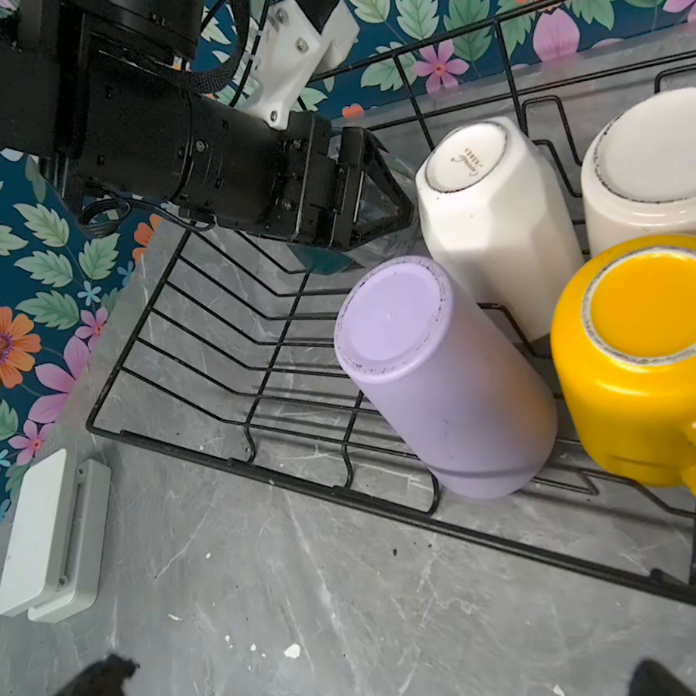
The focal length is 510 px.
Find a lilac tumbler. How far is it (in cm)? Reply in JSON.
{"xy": [433, 362], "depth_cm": 21.0}
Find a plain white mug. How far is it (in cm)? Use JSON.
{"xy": [680, 160], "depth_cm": 24.1}
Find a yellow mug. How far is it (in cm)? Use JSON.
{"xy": [665, 309], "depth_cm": 19.6}
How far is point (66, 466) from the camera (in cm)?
50.3
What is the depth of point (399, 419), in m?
0.239
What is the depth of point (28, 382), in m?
0.705
